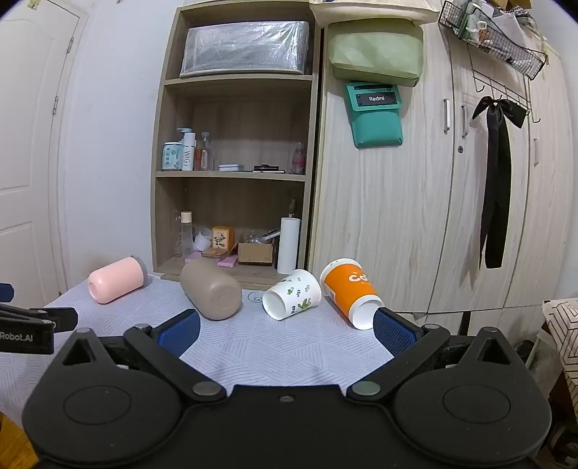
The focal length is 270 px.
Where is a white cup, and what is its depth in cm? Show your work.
Location: (292, 294)
Edge pixels: (262, 305), (318, 283)
Span in the image = √((318 - 262)² + (305 - 283)²) = 60 px
Actual span ≈ 9.7 cm
Depth = focal length × actual span / span in the image = 270 × 9.7 / 60 = 43.6 cm
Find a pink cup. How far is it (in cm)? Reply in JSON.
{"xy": [115, 279], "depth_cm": 39.1}
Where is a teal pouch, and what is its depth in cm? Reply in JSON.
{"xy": [374, 115], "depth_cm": 56.9}
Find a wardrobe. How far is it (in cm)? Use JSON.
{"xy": [415, 198], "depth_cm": 64.9}
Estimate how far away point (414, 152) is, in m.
0.617
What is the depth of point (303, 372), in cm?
29.6
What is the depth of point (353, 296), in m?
0.410
